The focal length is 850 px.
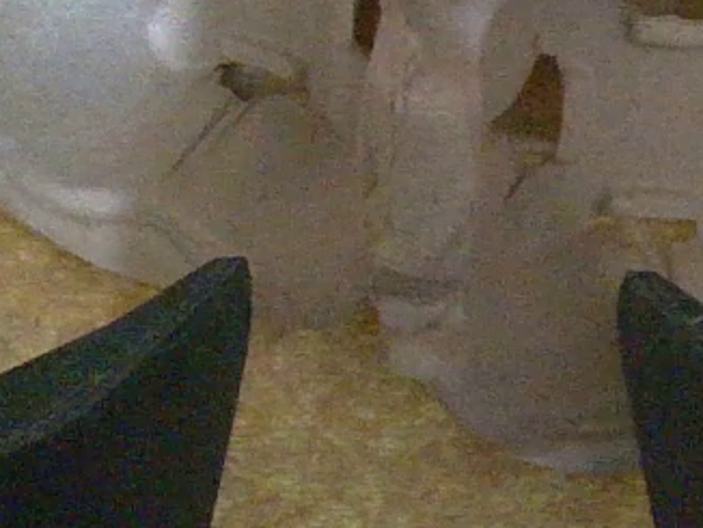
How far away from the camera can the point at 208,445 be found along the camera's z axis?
13.4cm

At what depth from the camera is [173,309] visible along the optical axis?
12.5cm

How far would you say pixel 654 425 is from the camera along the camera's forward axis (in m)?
0.129

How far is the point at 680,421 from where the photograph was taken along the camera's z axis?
0.114 m

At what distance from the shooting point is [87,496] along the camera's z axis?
0.091 m

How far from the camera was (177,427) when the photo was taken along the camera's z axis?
4.64 inches

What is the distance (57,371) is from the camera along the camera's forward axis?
0.101m
